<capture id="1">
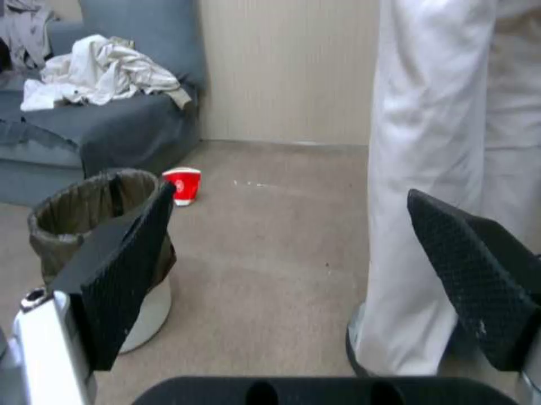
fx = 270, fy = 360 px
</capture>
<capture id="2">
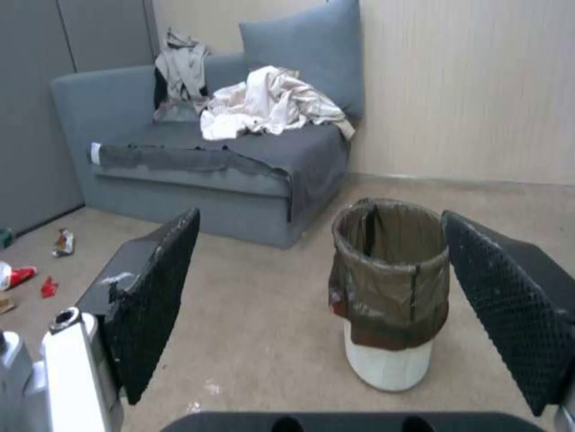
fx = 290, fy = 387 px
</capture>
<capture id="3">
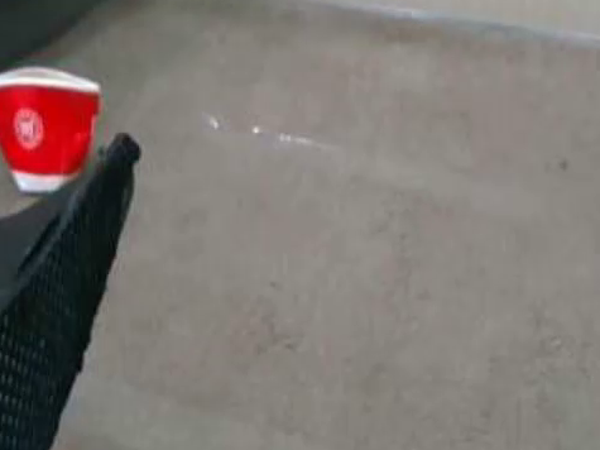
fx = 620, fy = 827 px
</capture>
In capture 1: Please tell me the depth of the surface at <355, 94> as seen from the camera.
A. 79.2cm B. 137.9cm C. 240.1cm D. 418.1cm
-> B
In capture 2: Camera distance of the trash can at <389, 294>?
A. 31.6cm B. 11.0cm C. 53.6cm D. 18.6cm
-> C
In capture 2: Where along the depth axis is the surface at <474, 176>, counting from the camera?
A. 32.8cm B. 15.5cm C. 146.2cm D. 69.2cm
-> C
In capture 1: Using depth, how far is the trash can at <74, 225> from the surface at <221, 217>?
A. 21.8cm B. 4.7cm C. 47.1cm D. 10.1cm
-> C
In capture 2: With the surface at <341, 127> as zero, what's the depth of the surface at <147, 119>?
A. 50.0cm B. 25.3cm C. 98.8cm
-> A
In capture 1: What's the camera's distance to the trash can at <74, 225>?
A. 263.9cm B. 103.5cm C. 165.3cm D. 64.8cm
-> D
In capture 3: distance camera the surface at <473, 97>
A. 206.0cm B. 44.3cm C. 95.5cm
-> C
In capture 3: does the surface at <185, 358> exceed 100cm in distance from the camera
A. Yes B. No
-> B
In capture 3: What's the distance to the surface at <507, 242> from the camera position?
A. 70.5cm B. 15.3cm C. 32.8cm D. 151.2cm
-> A
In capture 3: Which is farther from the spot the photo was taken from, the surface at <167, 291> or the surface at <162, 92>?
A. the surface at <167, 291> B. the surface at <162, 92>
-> B
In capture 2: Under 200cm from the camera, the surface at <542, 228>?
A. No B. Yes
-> B
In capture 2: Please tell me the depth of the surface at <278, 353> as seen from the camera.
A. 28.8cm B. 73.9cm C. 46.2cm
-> B
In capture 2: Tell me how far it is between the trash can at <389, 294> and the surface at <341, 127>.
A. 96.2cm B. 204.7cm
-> A
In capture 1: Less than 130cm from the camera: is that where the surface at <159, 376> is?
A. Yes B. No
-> A
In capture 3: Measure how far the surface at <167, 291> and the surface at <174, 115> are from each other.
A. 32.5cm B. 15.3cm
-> A
